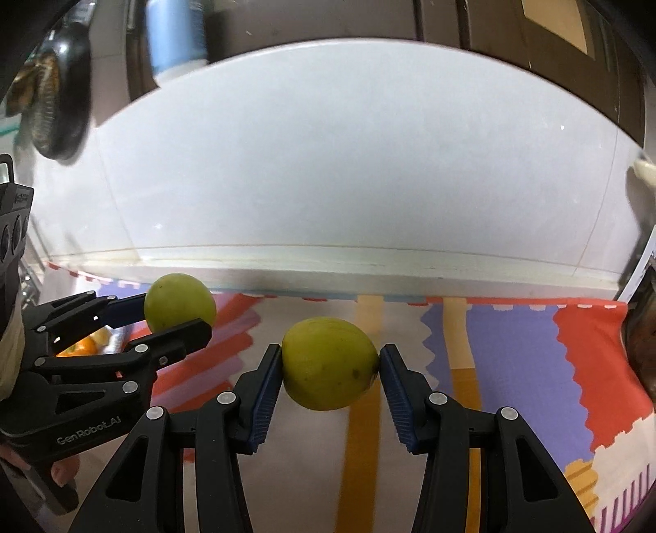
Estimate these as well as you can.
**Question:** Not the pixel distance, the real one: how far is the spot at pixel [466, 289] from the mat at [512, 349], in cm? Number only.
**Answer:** 8

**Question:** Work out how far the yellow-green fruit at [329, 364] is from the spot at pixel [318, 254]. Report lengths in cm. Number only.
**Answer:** 16

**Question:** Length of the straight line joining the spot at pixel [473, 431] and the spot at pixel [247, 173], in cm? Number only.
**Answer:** 23

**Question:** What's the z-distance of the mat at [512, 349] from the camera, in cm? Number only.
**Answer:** 20

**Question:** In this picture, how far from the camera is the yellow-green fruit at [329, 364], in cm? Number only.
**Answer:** 10

